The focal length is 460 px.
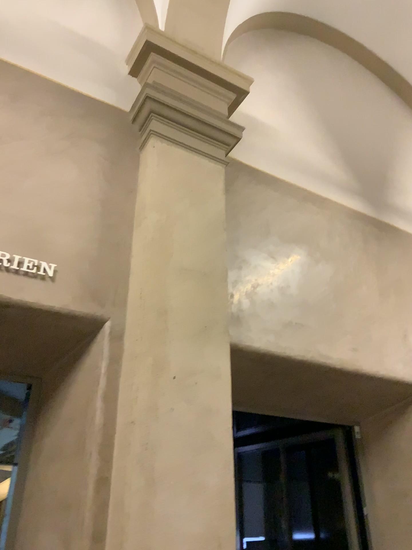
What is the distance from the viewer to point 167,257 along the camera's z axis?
8.22 ft

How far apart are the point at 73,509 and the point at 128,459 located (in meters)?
0.31

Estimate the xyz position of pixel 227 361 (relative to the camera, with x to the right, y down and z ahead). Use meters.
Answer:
(0.12, 0.49, 2.45)

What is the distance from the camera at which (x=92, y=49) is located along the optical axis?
3176mm

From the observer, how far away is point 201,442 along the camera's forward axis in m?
2.14

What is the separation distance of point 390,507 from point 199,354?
214 cm

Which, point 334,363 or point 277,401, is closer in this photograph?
point 334,363

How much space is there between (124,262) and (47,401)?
2.80 ft

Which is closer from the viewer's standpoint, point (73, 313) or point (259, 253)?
point (73, 313)

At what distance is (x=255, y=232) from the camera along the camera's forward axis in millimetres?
3238

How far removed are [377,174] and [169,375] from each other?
10.9 feet

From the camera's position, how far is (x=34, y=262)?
2270 millimetres

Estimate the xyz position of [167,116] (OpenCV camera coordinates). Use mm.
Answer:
(-243, -984, 2941)

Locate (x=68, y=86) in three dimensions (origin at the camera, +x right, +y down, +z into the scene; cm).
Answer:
(-87, -116, 291)

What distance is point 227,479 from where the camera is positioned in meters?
2.13

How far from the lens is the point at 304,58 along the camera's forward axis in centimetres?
483

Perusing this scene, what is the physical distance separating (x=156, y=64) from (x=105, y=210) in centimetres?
116

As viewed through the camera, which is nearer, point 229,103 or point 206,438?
point 206,438

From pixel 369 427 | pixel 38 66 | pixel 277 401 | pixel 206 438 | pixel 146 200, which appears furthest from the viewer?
pixel 369 427

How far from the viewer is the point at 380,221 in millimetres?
4172

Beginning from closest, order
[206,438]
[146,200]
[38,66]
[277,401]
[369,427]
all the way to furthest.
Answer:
[206,438] < [146,200] < [38,66] < [277,401] < [369,427]

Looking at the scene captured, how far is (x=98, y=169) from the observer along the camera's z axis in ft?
9.00

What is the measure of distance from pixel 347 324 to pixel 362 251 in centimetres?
81
